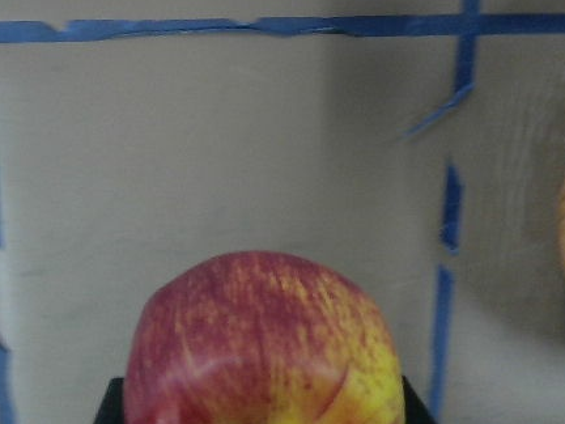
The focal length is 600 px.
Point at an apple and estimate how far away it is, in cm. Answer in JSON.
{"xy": [264, 380], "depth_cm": 11.7}
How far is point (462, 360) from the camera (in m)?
0.340
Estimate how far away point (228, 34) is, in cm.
28.9
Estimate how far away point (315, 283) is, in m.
0.137
